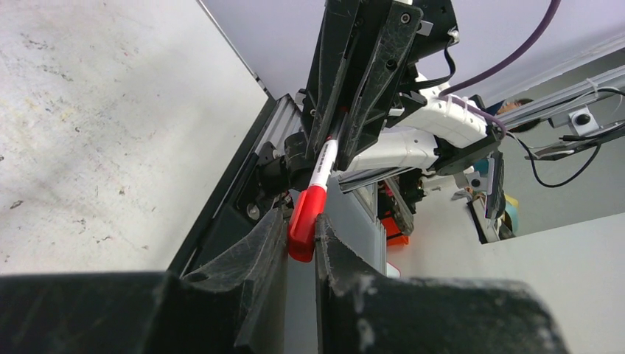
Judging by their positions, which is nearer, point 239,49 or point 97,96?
point 97,96

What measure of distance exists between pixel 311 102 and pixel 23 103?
0.294 m

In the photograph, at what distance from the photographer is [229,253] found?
92 millimetres

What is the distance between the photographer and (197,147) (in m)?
0.498

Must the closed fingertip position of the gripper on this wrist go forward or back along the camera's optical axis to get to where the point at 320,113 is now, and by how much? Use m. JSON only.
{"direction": "forward", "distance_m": 0.057}

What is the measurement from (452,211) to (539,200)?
0.679 m

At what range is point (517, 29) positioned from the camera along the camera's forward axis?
64.8 centimetres

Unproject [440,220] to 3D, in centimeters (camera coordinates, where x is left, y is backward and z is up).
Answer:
(-117.4, -288.0, -36.0)

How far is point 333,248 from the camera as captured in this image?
9.5cm

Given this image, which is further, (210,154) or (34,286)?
(210,154)

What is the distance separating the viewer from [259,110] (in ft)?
2.269

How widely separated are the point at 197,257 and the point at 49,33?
31.7 centimetres

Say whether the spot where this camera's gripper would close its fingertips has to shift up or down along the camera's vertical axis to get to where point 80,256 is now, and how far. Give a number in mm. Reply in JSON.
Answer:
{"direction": "down", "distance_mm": 57}

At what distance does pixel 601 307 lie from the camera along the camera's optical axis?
5.983 feet

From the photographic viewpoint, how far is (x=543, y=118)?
0.729 meters

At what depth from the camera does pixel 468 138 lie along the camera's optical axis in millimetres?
498

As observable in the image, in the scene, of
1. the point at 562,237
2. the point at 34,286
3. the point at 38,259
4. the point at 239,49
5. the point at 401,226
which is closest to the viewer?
the point at 34,286

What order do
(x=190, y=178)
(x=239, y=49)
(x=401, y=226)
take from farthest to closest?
(x=401, y=226) → (x=239, y=49) → (x=190, y=178)

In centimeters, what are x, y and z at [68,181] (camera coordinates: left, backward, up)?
(25.0, -32.6, 0.0)

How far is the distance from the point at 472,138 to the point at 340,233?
1.367 feet

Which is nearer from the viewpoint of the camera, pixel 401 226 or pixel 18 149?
pixel 18 149

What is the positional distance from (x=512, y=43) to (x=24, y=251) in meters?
0.857

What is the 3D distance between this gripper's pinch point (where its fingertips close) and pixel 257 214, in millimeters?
416

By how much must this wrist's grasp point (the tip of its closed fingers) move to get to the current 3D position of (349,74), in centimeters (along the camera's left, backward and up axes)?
(-3.5, -9.3, 9.8)

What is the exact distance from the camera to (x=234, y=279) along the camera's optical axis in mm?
70

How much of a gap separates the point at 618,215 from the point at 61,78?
116.16 inches

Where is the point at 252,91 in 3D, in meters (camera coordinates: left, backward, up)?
(0.126, -0.691, 0.193)
